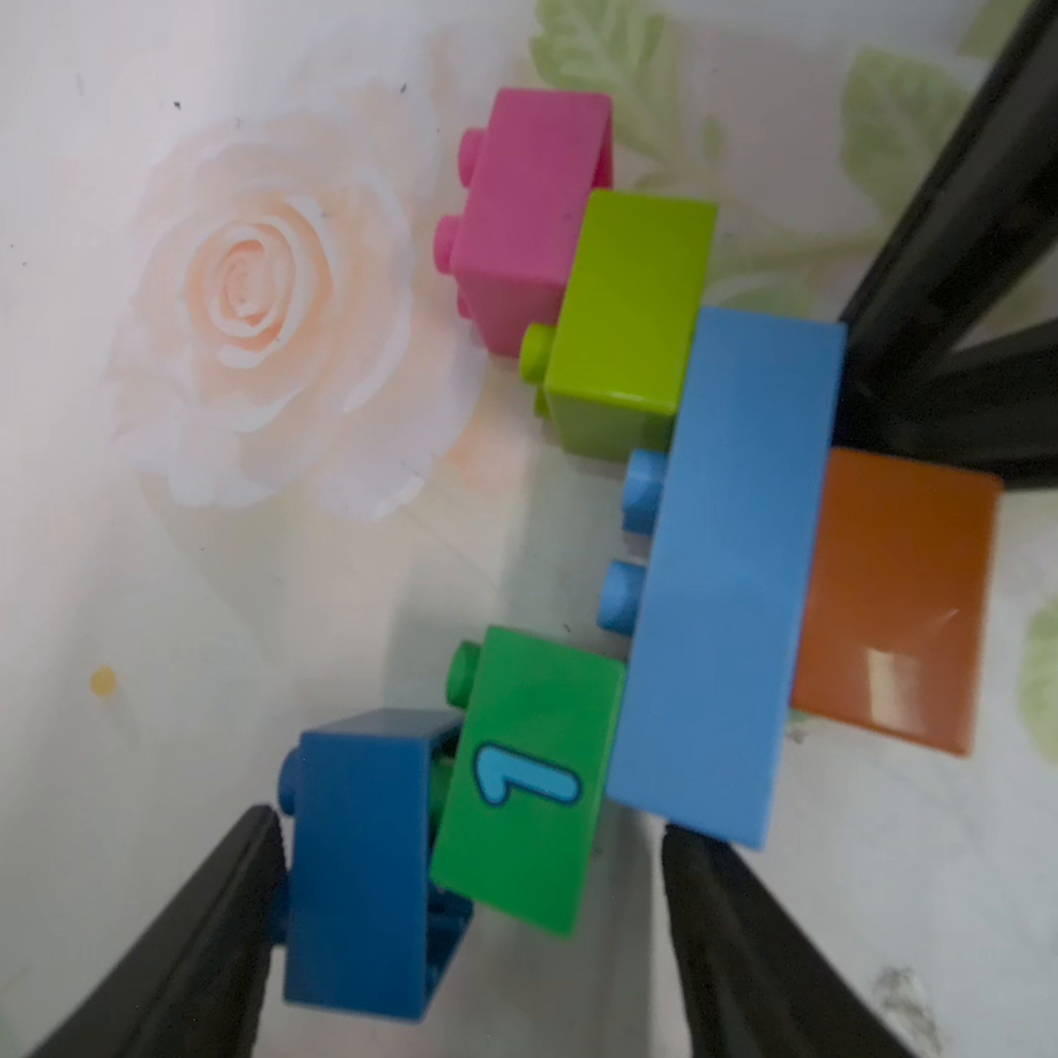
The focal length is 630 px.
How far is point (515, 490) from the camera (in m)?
0.124
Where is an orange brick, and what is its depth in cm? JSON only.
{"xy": [903, 546], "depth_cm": 7.9}
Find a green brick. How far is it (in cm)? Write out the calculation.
Pixel: (537, 694)
Edges: (453, 766), (602, 794)
Size in pixels = sqrt((602 - 453)^2 + (794 - 766)^2) = 152 px
Actual size: about 2.0 cm
Depth = focal length * actual size / size in pixels = 630 * 2.0 / 152 = 8.3 cm
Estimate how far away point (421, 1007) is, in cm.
8.1
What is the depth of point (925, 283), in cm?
7.2
